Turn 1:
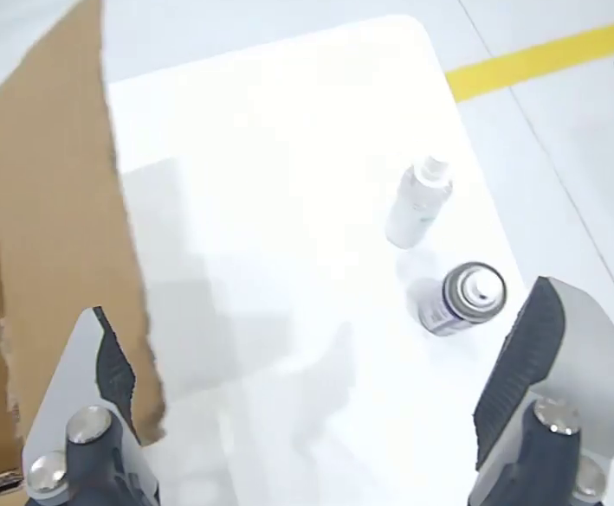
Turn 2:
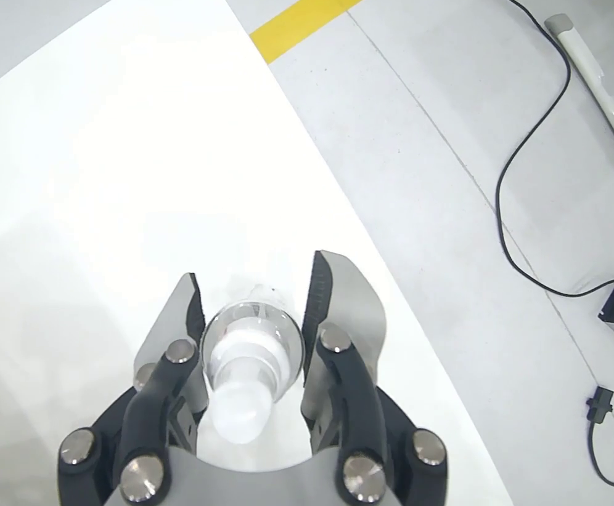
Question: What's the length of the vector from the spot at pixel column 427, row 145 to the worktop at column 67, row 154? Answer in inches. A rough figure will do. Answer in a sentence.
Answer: It's about 31 inches.

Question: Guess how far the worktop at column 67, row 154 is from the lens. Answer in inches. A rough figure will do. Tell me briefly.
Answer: 7 inches or so.

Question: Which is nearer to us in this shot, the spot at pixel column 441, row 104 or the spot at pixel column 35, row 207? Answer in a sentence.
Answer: The closer one is the spot at pixel column 35, row 207.

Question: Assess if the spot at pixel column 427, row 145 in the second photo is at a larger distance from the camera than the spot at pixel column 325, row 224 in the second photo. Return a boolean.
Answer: true

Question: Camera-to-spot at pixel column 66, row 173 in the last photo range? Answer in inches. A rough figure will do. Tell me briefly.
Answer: About 7 inches.

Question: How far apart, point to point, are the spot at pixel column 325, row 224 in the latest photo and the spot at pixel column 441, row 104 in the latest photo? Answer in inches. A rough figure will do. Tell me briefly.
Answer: Roughly 30 inches.

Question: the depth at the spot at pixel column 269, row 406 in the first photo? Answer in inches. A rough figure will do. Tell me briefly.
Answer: Depth: 14 inches.

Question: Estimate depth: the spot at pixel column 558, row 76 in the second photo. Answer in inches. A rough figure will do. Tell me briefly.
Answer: 33 inches, roughly.

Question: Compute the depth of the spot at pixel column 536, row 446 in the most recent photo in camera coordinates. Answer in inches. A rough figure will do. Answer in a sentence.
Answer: It's roughly 32 inches from the lens.

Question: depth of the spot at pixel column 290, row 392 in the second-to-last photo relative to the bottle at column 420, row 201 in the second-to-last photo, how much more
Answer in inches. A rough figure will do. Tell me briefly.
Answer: Roughly 2 inches farther from the camera.

